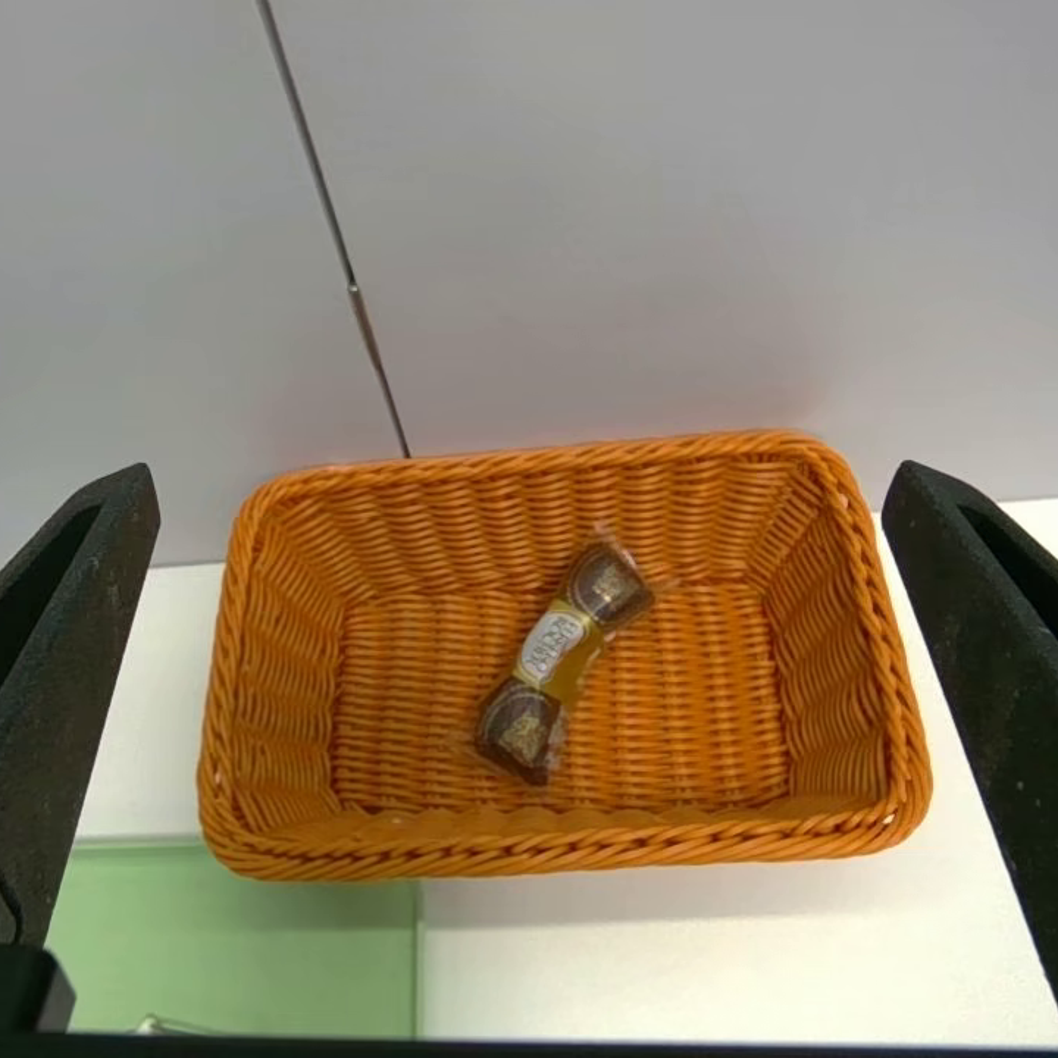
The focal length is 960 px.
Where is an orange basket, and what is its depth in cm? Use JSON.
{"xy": [281, 678], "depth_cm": 46.4}
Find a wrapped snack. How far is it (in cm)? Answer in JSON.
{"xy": [560, 659], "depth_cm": 44.6}
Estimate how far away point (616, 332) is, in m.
0.405
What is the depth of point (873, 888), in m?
0.426
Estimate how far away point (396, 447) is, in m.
0.471
